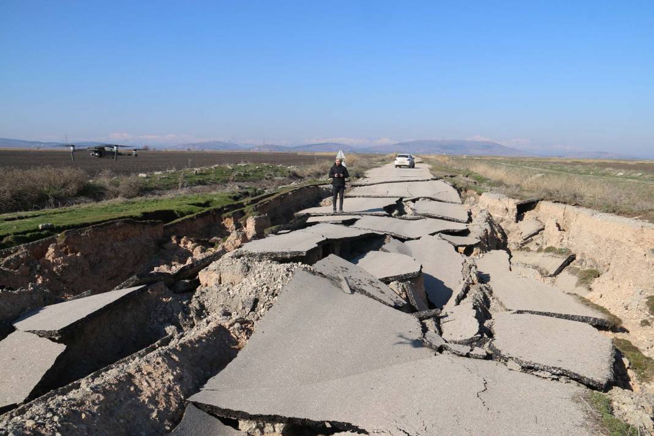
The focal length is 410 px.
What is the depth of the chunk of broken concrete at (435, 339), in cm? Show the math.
Edges: (423, 334), (443, 346)
True span: about 26.3 cm
Span in pixels = sqrt((443 - 423)^2 + (346 - 334)^2) = 23 px
Distance = focal length * true span / span in pixels = 410 * 26.3 / 23 = 468.8 cm
